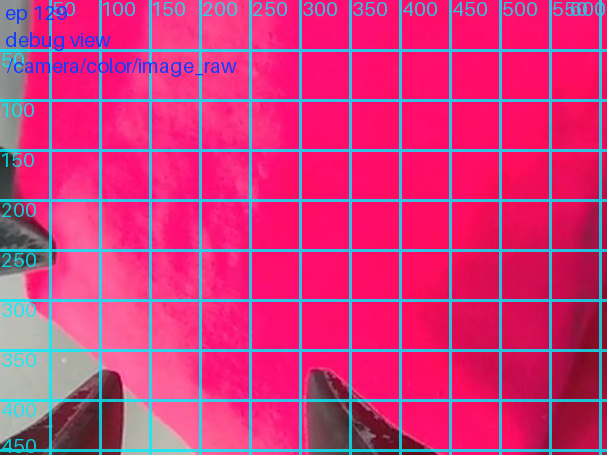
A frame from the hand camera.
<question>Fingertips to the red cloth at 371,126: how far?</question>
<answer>7.5 cm</answer>
